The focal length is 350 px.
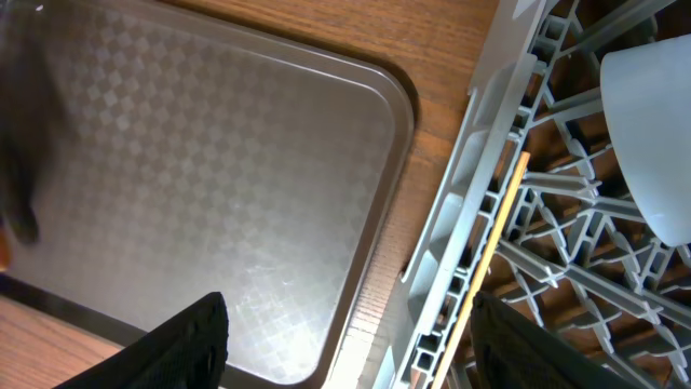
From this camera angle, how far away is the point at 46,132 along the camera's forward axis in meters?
0.33

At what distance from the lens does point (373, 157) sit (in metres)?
0.29

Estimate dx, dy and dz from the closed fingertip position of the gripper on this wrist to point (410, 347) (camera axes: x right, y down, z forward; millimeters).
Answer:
(39, 52, 101)

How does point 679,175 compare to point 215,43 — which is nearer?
point 679,175

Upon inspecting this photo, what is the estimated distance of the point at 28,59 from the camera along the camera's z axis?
1.059ft

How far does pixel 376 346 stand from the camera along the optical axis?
28.9cm

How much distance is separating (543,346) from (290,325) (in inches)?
10.63

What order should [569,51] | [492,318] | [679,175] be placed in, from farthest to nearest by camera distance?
[569,51], [679,175], [492,318]

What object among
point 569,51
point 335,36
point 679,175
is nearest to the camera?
point 679,175

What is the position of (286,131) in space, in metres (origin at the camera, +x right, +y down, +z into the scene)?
(-0.047, -0.052, 0.296)

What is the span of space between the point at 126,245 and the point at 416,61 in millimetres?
304

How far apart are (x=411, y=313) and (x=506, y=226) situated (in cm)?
10.9

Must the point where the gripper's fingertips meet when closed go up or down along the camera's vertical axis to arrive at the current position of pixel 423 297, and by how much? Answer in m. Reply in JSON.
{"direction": "down", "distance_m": 0.025}

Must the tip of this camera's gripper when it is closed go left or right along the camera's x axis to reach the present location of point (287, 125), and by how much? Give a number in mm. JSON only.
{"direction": "left", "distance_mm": 46}

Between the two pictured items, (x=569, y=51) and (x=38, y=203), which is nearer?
(x=569, y=51)

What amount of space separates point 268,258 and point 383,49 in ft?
0.66

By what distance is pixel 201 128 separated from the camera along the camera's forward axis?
306 mm

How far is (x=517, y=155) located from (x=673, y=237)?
103 mm

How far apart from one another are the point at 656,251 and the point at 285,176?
282 millimetres

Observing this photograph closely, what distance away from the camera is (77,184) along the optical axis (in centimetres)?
32.4

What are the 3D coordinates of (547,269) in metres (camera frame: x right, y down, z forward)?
(0.141, 0.053, 0.238)

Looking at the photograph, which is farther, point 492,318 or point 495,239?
point 495,239

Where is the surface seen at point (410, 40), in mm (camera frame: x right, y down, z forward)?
(55, -122, 280)

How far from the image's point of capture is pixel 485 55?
0.26 meters

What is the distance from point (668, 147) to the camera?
0.531ft

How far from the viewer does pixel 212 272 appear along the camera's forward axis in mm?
313

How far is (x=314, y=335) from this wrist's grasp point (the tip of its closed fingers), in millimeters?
228
